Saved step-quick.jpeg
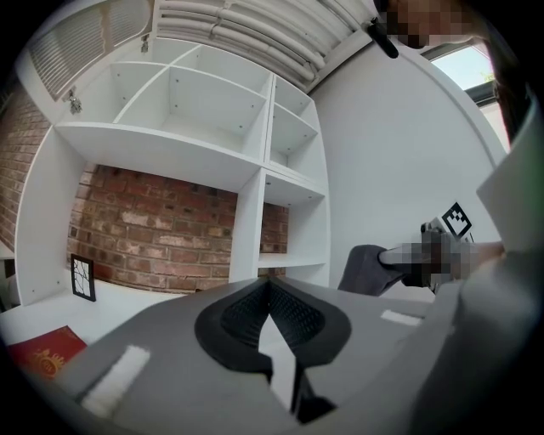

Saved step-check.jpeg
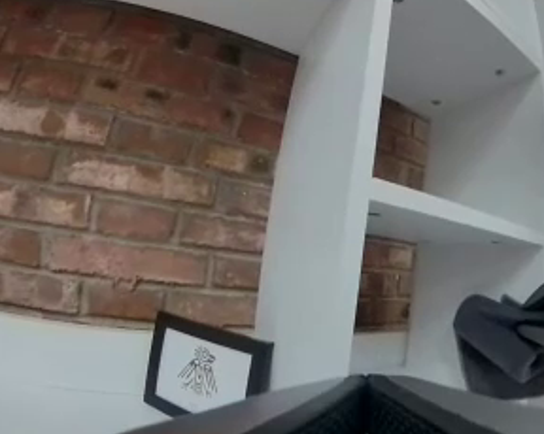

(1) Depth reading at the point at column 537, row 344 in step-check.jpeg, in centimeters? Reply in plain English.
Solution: It's 19 cm away.
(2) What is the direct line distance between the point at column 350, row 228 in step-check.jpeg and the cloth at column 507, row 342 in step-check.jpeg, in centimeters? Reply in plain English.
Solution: Approximately 24 cm.
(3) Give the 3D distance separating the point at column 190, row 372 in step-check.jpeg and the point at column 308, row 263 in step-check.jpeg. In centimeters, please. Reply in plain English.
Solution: It comes to 20 cm.
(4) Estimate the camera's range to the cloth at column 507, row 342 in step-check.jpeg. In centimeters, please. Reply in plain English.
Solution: 22 cm, roughly.
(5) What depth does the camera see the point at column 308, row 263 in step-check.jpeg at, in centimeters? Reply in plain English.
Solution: Maybe 22 cm.
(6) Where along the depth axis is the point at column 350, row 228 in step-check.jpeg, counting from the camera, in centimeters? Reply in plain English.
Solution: 17 cm, roughly.
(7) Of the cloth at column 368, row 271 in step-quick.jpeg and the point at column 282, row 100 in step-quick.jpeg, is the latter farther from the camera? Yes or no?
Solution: Yes.
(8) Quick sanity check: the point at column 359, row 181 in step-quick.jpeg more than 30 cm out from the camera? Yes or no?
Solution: Yes.
